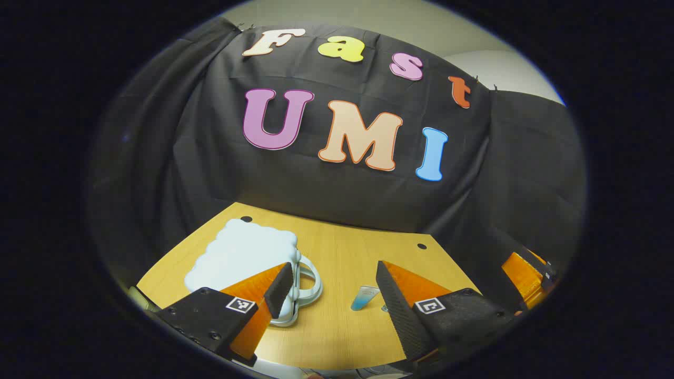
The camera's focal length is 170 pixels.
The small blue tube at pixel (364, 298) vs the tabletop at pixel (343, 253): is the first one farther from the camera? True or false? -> false
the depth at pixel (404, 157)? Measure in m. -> 0.720 meters
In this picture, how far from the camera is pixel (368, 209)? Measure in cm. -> 82.2 centimeters
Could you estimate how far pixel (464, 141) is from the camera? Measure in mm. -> 694 millimeters
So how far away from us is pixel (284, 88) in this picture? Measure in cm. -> 55.9 centimeters
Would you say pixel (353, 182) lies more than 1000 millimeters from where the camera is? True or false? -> false
